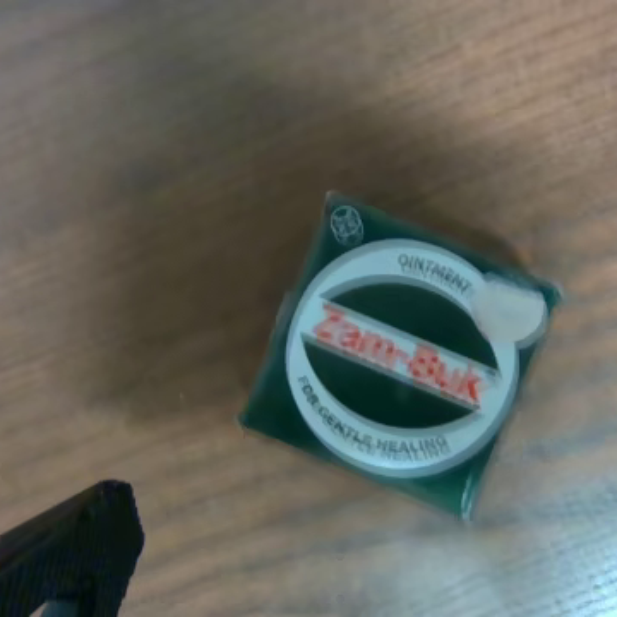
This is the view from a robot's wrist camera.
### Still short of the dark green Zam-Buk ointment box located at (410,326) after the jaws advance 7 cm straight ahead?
no

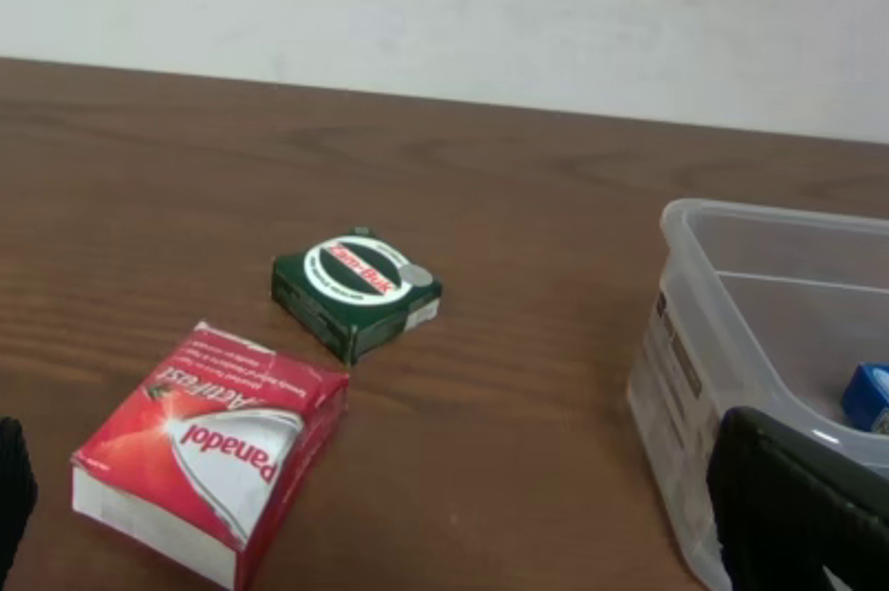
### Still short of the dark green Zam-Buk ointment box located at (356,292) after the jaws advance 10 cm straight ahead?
yes

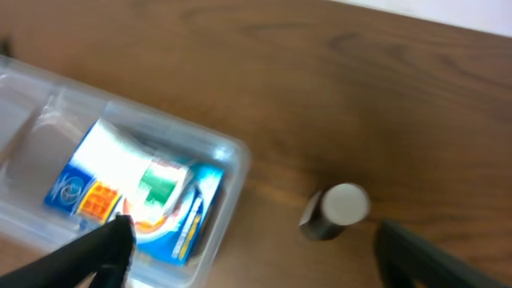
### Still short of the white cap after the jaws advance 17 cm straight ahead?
no

